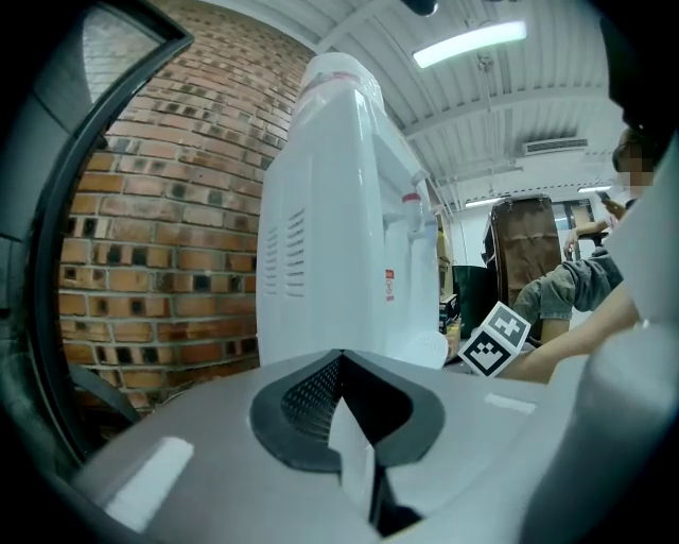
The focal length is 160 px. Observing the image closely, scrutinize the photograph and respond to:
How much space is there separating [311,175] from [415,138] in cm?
332.4

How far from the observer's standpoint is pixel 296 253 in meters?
0.199

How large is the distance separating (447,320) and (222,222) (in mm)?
1026

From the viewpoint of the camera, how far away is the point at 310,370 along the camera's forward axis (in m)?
0.078

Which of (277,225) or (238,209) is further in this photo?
(238,209)

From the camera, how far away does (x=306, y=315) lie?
6.96 inches

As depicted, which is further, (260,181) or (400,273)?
(260,181)

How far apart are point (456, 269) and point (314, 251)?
4.916 feet

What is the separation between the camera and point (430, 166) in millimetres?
2853

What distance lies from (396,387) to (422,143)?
365.4 centimetres

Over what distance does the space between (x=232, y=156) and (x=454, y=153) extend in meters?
3.968

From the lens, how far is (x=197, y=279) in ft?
1.084

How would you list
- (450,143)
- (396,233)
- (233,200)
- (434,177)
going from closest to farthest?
(396,233) < (233,200) < (450,143) < (434,177)

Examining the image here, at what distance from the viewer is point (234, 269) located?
402 mm

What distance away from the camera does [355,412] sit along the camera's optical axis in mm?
84

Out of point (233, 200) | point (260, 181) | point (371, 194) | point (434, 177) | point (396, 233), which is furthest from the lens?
point (434, 177)

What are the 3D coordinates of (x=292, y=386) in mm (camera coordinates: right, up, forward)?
(-22, -53, 62)

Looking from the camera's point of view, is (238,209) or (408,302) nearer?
(408,302)

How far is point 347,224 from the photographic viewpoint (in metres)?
0.141

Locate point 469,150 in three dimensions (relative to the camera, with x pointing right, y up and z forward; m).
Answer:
(2.668, 2.484, 2.261)

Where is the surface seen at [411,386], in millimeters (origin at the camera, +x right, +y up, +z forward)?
(33, -52, 60)

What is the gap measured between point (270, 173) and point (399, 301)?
0.365 meters

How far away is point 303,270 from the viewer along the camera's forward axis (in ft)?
0.605
